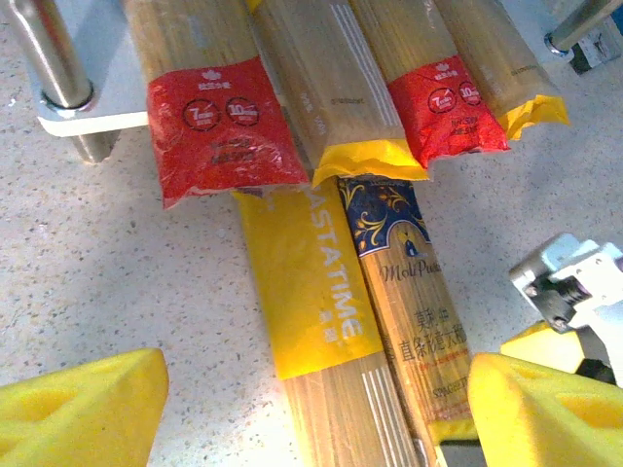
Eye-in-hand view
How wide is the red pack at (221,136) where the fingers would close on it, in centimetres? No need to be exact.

8 centimetres

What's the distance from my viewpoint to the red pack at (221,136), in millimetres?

216 millimetres

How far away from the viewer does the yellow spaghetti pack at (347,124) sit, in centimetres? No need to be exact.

25 centimetres

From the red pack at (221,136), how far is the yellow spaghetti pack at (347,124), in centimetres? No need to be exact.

8 centimetres

